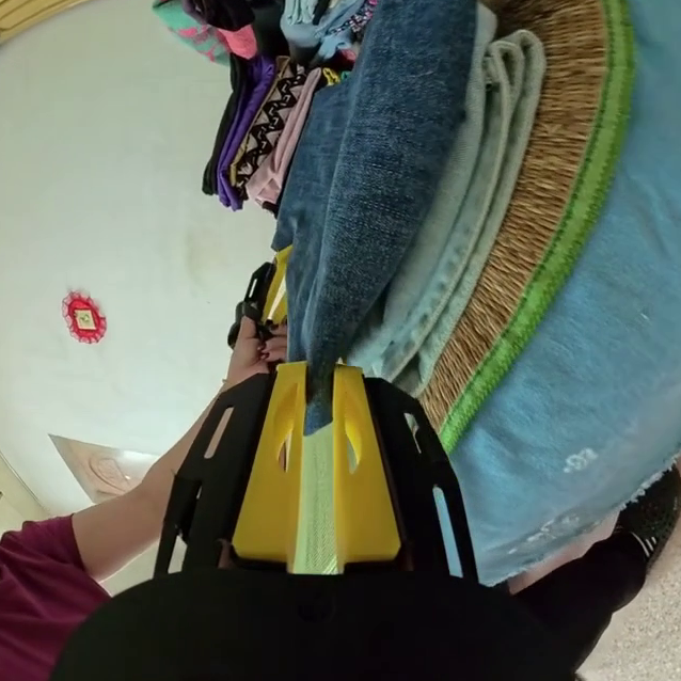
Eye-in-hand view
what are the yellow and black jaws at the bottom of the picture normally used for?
gripping and picking things up

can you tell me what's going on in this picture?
a person is using yellow and black grippers to handle dark blue denim, with folded clothes and a green-edged woven mat on a blue cloth.

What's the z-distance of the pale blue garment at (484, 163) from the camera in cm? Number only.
15.4

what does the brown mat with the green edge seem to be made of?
woven straw or similar plant fibre

